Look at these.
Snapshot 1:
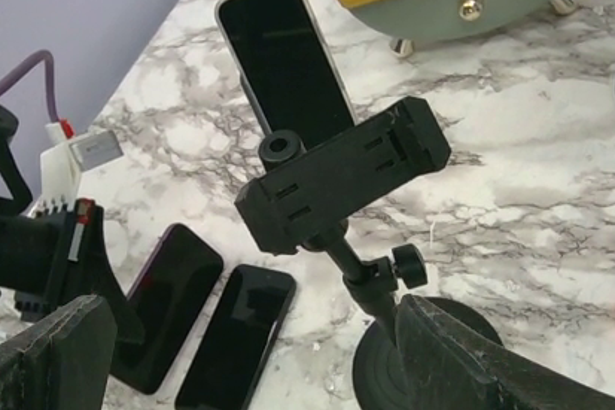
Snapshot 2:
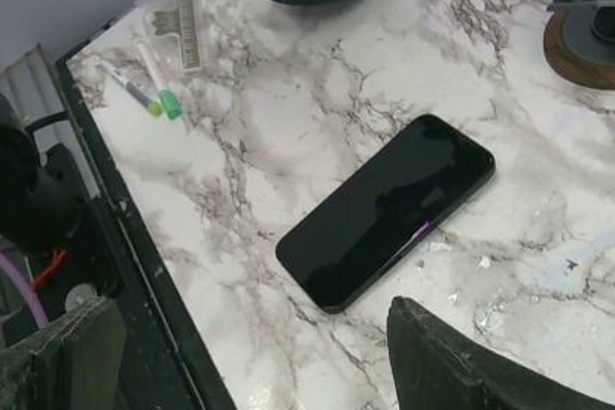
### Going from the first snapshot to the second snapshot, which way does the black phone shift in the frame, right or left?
Right.

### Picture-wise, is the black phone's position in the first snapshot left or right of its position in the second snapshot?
Left.

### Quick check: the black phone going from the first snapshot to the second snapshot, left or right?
Right.

